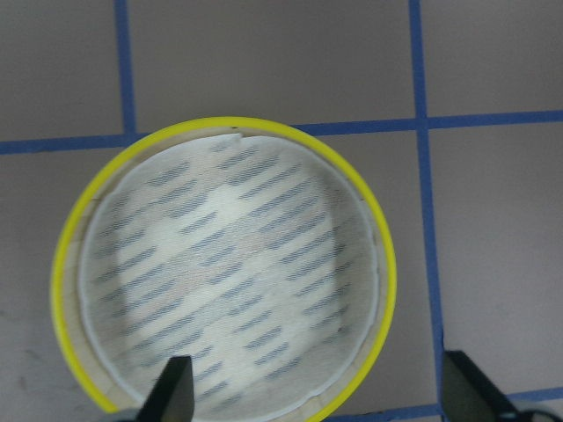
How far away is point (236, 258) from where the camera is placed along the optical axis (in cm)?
30.6

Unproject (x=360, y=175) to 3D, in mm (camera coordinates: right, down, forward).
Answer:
(60, -27, 332)

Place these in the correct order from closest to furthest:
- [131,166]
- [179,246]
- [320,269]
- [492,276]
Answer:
[131,166]
[179,246]
[320,269]
[492,276]

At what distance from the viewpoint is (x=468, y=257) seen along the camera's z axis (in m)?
0.34

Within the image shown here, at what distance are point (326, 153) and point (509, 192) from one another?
0.547 ft

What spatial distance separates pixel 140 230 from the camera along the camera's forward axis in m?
0.29

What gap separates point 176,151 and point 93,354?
0.512 feet

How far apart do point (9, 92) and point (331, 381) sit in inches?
13.09

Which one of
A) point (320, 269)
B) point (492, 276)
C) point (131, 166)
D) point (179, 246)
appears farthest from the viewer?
point (492, 276)

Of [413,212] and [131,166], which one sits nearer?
[131,166]

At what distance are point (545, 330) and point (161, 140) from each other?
1.143ft

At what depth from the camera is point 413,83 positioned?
1.101 feet

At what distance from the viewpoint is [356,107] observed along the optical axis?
332mm

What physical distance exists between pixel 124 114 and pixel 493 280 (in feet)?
1.08

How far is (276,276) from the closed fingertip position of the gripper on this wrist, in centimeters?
15.2

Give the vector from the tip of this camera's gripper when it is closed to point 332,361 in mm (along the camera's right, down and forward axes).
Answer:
(25, 60, 158)

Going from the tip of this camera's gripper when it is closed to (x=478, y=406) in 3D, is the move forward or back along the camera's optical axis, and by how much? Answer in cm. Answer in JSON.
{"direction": "back", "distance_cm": 4.2}

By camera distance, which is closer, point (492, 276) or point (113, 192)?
point (113, 192)

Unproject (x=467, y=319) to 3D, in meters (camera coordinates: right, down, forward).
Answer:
(0.151, 0.093, 0.340)

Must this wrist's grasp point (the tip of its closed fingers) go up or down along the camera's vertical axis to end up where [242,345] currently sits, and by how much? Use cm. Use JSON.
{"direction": "down", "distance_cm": 4.3}

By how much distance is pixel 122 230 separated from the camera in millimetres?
293

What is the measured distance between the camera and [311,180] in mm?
314

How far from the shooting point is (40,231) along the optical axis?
0.31m

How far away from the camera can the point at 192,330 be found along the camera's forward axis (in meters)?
0.30

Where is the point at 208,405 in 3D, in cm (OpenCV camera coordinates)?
(-5.9, 14.9, 30.6)

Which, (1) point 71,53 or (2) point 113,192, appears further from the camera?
(1) point 71,53

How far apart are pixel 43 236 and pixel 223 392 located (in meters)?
0.18
